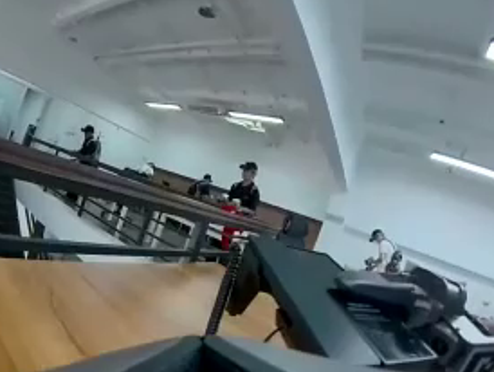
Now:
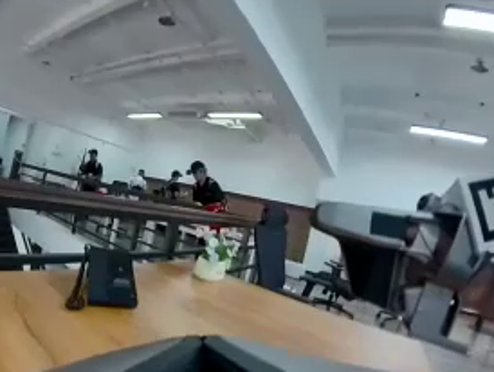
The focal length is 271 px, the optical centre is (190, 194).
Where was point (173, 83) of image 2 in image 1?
[198, 77]
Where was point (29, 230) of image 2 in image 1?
[34, 207]
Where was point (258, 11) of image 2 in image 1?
[311, 14]
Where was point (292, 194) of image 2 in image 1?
[303, 204]
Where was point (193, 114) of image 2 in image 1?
[214, 111]
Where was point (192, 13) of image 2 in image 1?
[231, 7]
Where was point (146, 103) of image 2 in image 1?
[167, 94]
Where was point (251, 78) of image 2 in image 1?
[281, 82]
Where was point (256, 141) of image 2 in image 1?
[272, 147]
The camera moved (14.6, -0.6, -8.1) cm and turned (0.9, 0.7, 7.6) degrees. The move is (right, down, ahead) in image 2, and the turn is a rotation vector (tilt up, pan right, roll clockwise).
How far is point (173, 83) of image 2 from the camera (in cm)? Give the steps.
Same point in image 1: (198, 77)
Lens distortion: too large to triangulate
Depth ≈ 577.8 cm
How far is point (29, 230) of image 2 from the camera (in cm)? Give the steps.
Same point in image 1: (34, 207)
Lens distortion: too large to triangulate
Depth ≈ 502.3 cm
